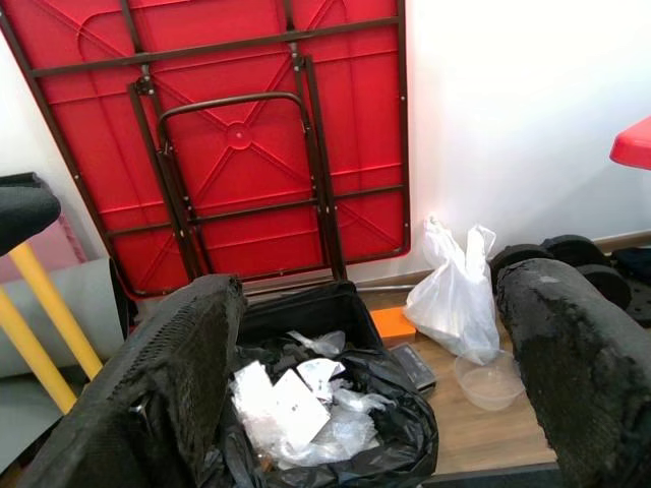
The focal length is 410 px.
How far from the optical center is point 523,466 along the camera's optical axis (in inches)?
30.68

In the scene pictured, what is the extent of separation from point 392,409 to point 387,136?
60.5 centimetres

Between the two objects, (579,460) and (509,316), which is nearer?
(579,460)

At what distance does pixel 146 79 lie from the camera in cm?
85.8

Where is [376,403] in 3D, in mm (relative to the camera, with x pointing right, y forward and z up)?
(94, 734, -295)

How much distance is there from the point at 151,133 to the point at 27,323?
0.473 m

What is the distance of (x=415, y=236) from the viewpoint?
1.164 metres

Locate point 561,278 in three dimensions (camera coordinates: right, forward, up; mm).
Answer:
(48, 82, -8)

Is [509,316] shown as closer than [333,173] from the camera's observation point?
Yes

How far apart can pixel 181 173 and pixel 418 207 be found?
0.616 m

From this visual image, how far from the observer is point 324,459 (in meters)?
0.688

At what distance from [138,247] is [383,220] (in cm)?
63.2

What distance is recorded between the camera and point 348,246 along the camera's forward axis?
1102 mm

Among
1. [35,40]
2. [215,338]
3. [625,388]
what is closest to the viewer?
[625,388]

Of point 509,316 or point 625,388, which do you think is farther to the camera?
point 509,316

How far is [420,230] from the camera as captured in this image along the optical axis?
3.800 feet

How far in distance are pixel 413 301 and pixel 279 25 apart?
2.358 feet

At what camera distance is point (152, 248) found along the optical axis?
1042 millimetres

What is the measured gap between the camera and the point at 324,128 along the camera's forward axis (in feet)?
3.136

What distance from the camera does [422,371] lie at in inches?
37.17

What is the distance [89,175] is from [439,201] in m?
0.879

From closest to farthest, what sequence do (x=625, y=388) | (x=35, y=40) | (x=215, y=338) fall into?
(x=625, y=388) → (x=215, y=338) → (x=35, y=40)

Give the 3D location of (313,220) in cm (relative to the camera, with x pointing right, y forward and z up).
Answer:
(-2.7, 105.2, 4.8)
